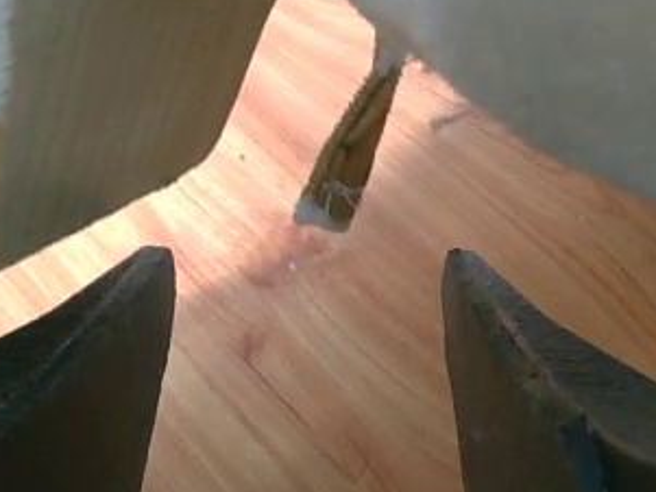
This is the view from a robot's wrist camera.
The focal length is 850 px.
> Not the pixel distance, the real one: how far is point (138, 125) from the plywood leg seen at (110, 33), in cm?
2.5
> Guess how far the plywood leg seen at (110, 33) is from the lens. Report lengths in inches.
4.5
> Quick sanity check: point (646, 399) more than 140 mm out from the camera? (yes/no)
no
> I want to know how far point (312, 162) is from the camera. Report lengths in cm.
23.8
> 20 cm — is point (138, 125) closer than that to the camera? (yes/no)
yes
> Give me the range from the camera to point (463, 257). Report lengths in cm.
13.9
